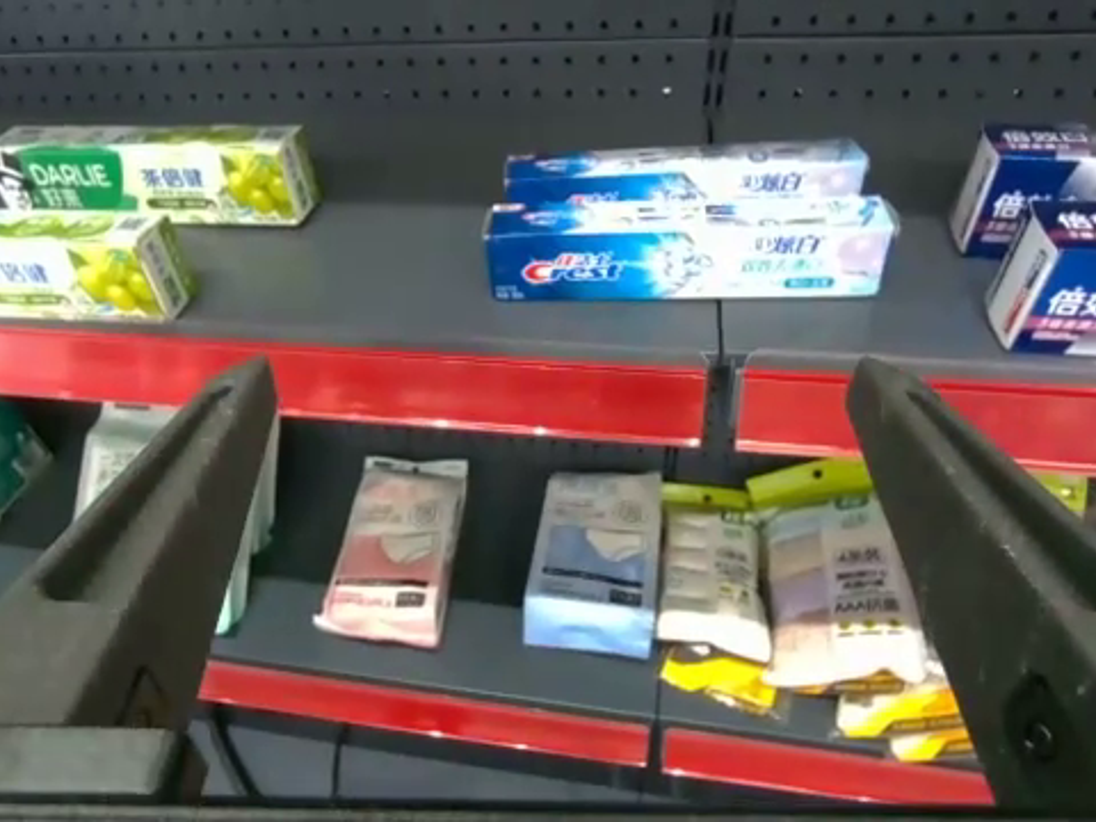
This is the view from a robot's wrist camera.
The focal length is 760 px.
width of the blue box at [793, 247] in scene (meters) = 0.046
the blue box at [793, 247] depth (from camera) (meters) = 0.371
